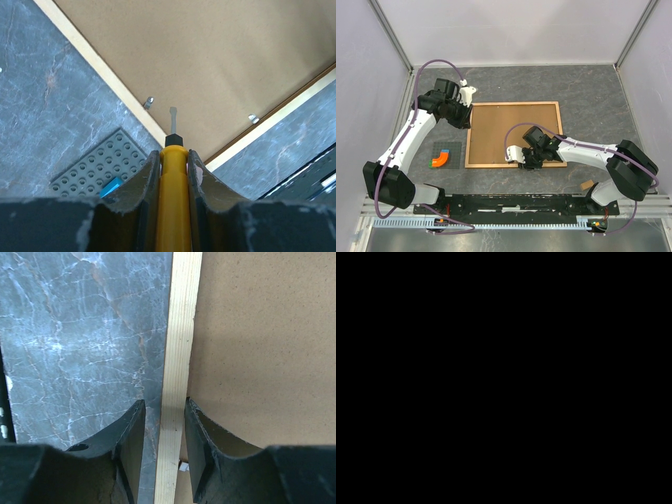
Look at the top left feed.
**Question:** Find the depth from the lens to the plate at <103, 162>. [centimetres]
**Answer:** 31.1 cm

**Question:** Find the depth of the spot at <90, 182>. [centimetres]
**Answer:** 31.6 cm

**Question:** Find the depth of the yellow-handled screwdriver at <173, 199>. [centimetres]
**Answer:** 10.0 cm

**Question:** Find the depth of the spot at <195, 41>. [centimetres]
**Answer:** 27.6 cm

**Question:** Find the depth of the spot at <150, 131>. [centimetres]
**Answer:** 29.5 cm

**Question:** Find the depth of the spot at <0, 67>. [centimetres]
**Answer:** 27.1 cm

